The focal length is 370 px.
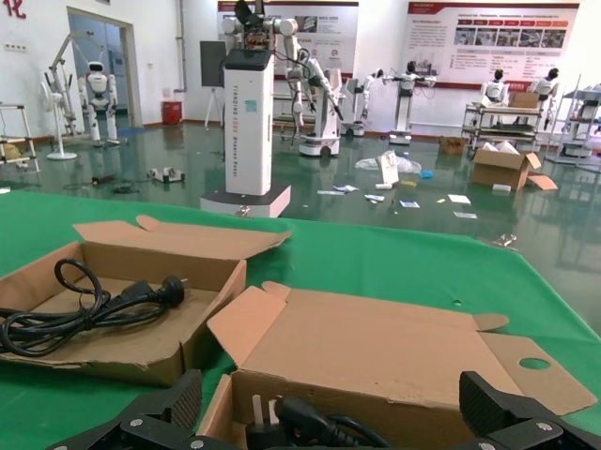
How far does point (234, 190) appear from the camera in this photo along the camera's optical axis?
271.3 centimetres

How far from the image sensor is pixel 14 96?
186.98 inches

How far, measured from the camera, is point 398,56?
20.457 ft

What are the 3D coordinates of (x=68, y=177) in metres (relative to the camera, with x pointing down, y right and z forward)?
(-0.555, -2.618, 4.070)

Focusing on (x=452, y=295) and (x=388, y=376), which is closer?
(x=388, y=376)

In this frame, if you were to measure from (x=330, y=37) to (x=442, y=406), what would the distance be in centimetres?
697.2

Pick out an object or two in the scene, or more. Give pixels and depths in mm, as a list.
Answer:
- plug (283,416): 259 mm

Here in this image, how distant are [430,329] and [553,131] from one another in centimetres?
672.5

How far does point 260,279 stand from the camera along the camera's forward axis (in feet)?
1.776

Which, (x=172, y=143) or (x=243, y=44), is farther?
(x=172, y=143)

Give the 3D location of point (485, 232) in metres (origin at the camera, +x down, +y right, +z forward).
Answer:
(0.048, 1.518, 3.047)

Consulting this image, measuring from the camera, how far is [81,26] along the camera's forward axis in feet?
18.534

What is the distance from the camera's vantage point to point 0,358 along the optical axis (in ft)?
1.119

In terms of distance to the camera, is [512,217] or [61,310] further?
[512,217]

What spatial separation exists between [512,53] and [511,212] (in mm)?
3766

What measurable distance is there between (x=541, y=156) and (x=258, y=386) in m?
6.768

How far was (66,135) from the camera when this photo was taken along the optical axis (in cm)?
549.1

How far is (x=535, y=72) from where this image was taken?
5872 mm
